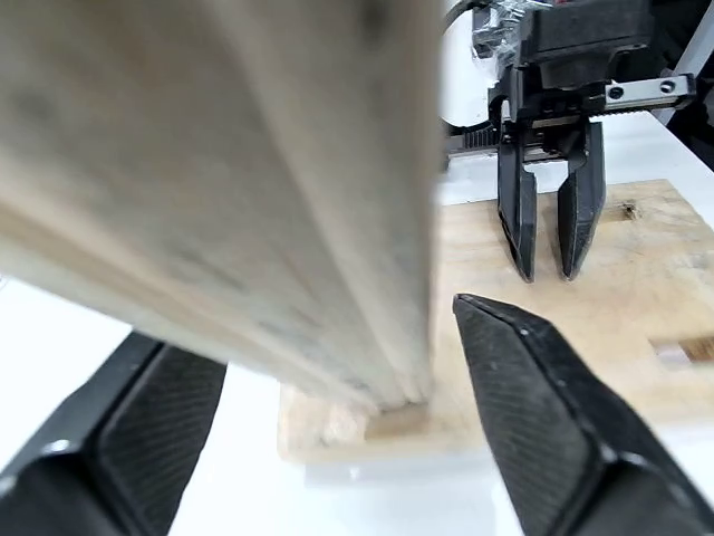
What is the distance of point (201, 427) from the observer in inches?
2.94

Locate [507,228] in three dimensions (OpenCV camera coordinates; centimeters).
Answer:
(8.3, -3.2, 18.9)

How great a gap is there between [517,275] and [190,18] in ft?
0.625

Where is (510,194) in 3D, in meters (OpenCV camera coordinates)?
(0.085, -0.051, 0.188)

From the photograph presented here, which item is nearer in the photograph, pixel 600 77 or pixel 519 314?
pixel 519 314

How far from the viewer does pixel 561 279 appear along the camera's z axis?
0.185 metres

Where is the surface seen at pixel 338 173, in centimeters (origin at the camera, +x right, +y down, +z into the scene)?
(-0.3, -1.6, 4.8)

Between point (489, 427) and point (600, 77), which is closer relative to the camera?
point (489, 427)

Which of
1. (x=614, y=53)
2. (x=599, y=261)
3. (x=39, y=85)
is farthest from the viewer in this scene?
(x=599, y=261)

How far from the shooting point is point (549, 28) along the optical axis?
0.136 meters

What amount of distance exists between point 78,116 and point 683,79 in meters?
0.267

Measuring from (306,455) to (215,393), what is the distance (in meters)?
0.091

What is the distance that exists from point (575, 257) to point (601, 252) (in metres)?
0.031

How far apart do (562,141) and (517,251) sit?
70 millimetres

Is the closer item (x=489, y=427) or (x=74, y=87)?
(x=74, y=87)

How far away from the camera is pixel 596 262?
18.9 centimetres

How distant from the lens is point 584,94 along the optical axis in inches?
6.78

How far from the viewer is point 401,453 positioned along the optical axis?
15.3cm

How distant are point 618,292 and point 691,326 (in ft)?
0.109

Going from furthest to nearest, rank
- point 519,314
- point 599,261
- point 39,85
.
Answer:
point 599,261
point 519,314
point 39,85

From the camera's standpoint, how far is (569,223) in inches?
7.05

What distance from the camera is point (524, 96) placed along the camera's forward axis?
177 millimetres

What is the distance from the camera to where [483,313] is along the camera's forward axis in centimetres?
8.0
